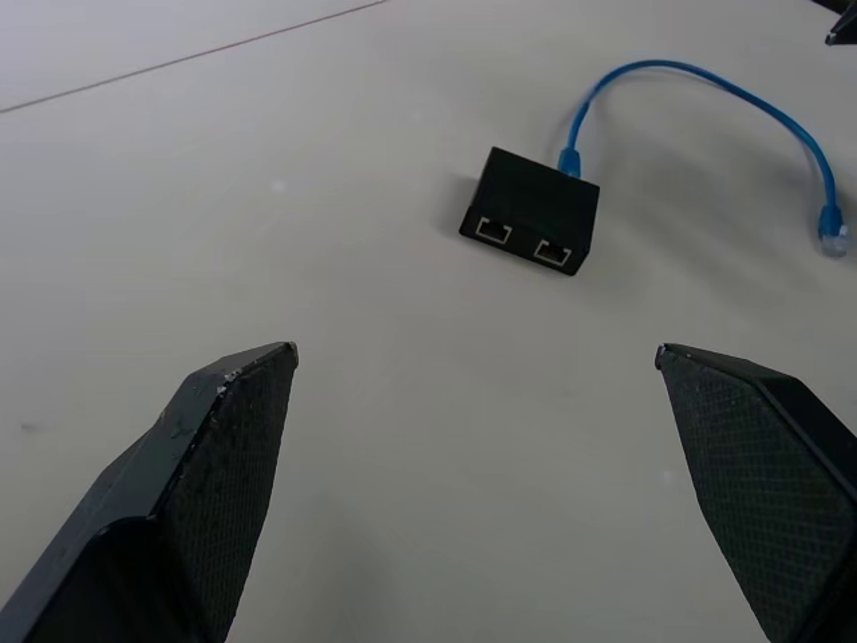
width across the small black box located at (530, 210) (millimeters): 54
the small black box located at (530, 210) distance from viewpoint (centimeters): 23.0
